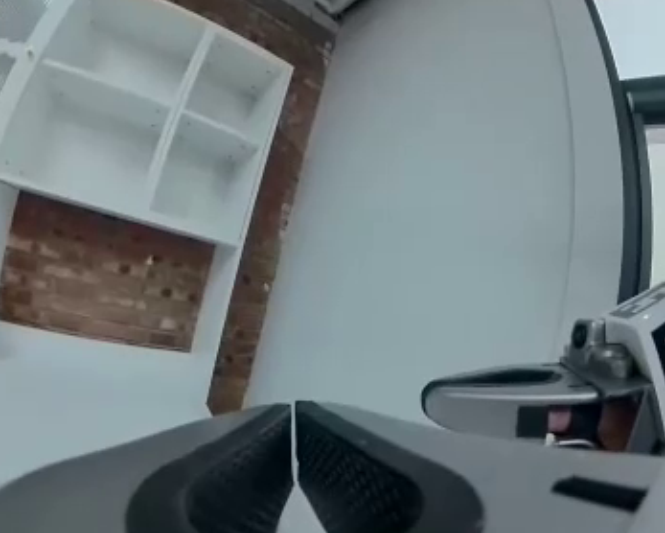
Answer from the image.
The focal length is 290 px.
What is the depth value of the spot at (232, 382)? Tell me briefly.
Close to 1.186 m.
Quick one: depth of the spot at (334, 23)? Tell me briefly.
1.339 m.
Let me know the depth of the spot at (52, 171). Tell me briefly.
The camera is 0.612 m from the spot at (52, 171).
